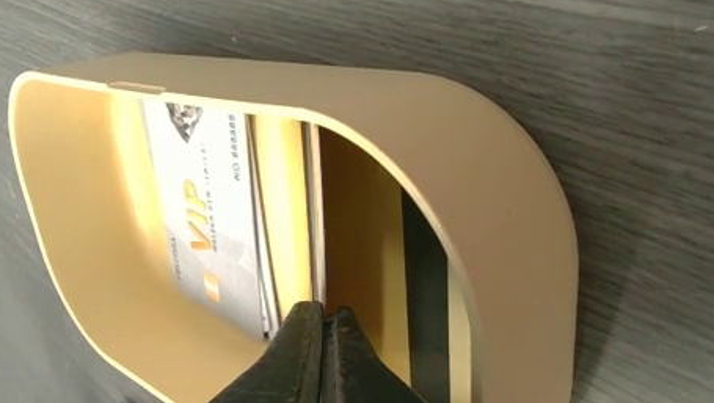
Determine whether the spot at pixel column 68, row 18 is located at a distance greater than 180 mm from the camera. Yes
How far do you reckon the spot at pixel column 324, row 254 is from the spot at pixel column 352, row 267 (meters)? About 0.008 m
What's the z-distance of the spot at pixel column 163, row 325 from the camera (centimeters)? About 24.0 cm
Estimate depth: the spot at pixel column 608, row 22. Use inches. About 4.8 in
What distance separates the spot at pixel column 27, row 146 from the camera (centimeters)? About 22.2 cm
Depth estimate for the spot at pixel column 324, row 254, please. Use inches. About 7.1 in
